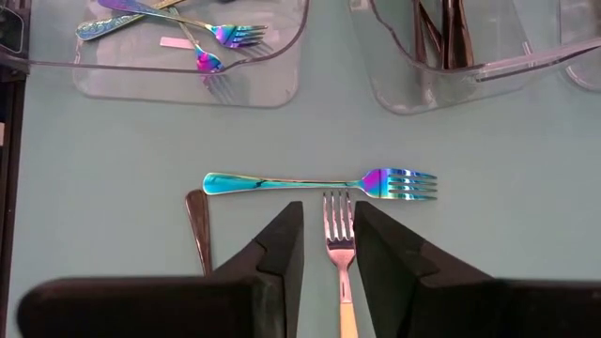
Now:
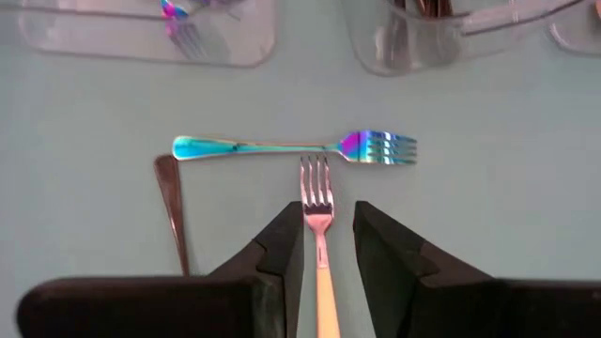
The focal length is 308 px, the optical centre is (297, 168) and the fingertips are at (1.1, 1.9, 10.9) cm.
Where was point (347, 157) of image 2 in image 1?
[369, 193]
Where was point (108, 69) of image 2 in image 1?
[147, 114]
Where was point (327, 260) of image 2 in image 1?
[350, 295]
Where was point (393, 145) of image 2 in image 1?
[414, 182]
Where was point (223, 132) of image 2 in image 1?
[249, 169]
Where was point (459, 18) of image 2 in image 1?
[474, 69]
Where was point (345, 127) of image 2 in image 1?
[366, 164]
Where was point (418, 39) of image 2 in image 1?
[435, 86]
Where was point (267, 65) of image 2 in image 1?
[290, 106]
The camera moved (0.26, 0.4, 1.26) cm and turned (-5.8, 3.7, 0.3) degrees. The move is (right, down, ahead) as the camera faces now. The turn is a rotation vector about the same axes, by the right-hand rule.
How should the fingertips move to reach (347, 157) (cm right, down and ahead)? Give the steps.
In image 1: (369, 193)
Lens distortion: small
With the camera's turn undone = (369, 193) rotated by (5.8, -3.7, -0.3) degrees = (348, 161)
Shift in y = 161 - 157 = 4 px, too small to triangulate
Estimated depth ≈ 24.4 cm
Right of the camera = (x - centre x) · depth / focal length = (347 - 297) · 24.4 / 308 = 4.0 cm
Down from the camera = (y - centre y) · depth / focal length = (157 - 168) · 24.4 / 308 = -0.9 cm
Offset = (right, down, depth) - fingertips = (4.0, -0.9, 24.4) - (1.1, 1.9, 10.9) = (2.9, -2.8, 13.5) cm
If I closed now, would that point be between the fingertips? no
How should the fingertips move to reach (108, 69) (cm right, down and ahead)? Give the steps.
In image 1: (147, 114)
Lens distortion: small, but the point shifts too little to triangulate reliably
Estimated depth ≈ 26.8 cm
Right of the camera ≈ -16.7 cm
Down from the camera ≈ -8.8 cm
Offset = (right, down, depth) - fingertips = (-16.7, -8.8, 26.8) - (1.1, 1.9, 10.9) = (-17.8, -10.7, 15.9) cm
If I closed now, would that point be between the fingertips? no
